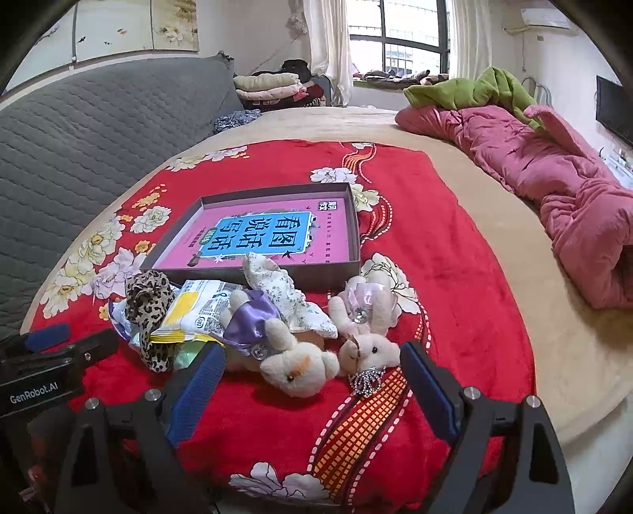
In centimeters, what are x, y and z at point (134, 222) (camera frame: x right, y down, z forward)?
(-40.8, -12.4, 43.1)

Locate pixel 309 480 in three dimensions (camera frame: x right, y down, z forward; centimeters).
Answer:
(-0.4, 16.4, 14.4)

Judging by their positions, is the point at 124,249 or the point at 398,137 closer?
the point at 124,249

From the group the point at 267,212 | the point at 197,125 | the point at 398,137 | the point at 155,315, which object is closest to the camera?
the point at 155,315

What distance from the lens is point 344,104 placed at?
203.5 centimetres

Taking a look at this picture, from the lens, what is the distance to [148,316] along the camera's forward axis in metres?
0.182

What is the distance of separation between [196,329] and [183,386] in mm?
121

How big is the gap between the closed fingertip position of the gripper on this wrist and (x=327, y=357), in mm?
46

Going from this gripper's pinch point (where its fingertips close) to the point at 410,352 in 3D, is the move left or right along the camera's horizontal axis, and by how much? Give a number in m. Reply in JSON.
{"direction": "right", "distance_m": 0.043}

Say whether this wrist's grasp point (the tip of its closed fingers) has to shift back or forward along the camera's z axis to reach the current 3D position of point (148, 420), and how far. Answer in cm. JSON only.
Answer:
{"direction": "back", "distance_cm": 7.5}

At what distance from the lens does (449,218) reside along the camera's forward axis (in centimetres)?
36.4

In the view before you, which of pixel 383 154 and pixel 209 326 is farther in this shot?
pixel 383 154

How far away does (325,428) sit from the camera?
0.170 metres

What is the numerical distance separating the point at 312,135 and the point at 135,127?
724 millimetres

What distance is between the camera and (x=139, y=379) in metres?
0.198

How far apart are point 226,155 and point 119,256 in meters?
0.461

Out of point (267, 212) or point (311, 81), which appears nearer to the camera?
point (267, 212)

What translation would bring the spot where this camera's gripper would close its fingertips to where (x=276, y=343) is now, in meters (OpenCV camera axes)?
(-0.029, 0.012, 0.042)

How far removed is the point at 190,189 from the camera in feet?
1.713

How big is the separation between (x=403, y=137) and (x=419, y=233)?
2.242 feet

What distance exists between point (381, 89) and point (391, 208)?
8.864 feet

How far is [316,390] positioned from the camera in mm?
173

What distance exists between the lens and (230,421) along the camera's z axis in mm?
176

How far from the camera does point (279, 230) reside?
1.199 ft

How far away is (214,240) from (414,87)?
3.335 feet

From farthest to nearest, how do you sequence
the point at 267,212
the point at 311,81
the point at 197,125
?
the point at 311,81 > the point at 197,125 > the point at 267,212

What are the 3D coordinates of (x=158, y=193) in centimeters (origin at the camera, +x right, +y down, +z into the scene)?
(-41.3, -22.1, 52.0)
